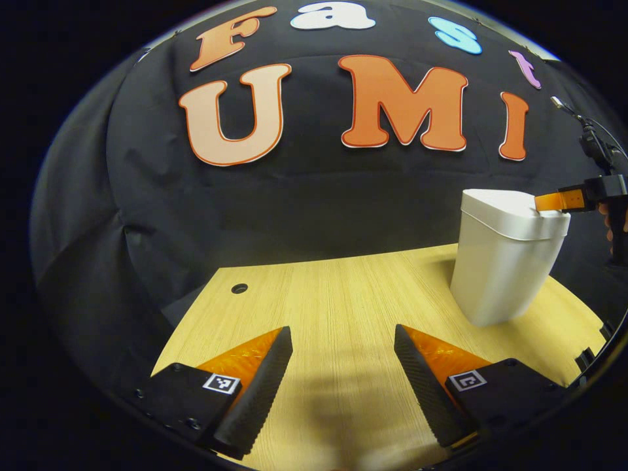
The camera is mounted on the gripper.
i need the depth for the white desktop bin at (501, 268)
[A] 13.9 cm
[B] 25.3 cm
B
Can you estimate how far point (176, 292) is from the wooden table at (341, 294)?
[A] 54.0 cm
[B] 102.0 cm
A
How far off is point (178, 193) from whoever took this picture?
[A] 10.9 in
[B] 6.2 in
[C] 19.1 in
C
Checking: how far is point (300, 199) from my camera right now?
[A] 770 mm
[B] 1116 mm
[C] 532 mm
C
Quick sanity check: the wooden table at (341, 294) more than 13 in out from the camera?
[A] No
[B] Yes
B
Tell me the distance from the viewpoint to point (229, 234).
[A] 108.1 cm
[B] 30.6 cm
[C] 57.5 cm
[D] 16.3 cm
C
